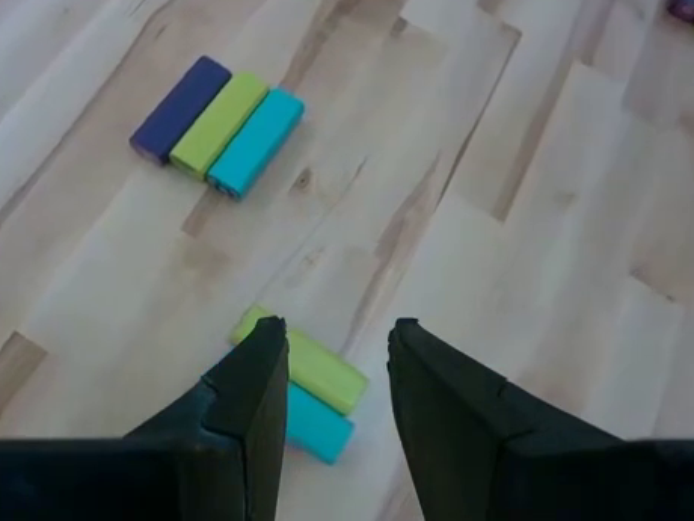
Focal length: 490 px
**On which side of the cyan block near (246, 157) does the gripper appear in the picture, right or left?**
Right.

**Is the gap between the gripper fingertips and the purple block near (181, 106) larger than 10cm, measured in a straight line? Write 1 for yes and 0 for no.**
1

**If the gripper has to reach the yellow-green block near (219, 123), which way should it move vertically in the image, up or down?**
Up.

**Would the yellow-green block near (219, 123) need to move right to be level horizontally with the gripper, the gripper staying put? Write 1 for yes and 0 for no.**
1

